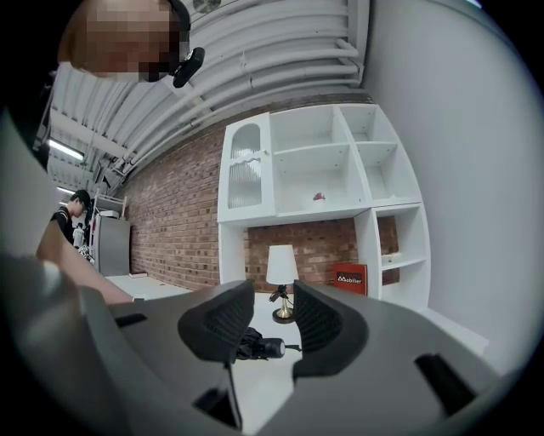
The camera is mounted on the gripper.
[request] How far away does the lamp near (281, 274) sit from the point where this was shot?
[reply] 56cm
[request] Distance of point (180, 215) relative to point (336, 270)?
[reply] 143cm
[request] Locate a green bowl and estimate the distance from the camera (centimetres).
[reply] no green bowl in view
